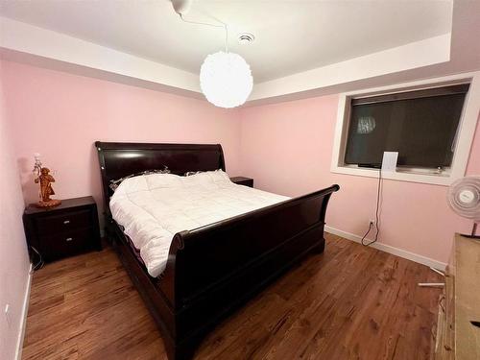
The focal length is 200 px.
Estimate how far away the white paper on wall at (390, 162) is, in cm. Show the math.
Edge pixels: (390, 151), (390, 171)
Physical span ≈ 25.3 cm
Span in pixels = 171 - 151 = 20 px
Depth = focal length * physical span / span in pixels = 200 * 25.3 / 20 = 253.0 cm
